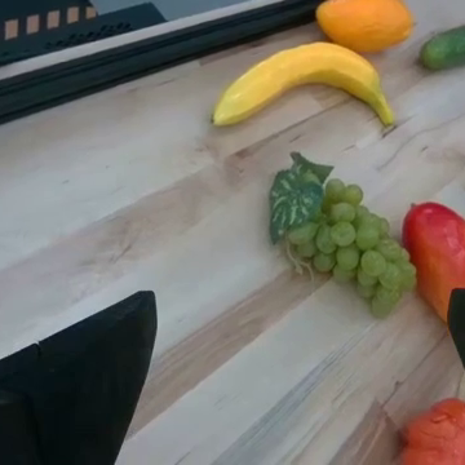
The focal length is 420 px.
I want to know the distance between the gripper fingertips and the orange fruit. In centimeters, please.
Around 40.0 cm
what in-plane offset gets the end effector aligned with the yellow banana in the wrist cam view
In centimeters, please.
3.7 cm to the right, 7.5 cm up
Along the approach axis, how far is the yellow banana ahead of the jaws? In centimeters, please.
Around 32.2 cm
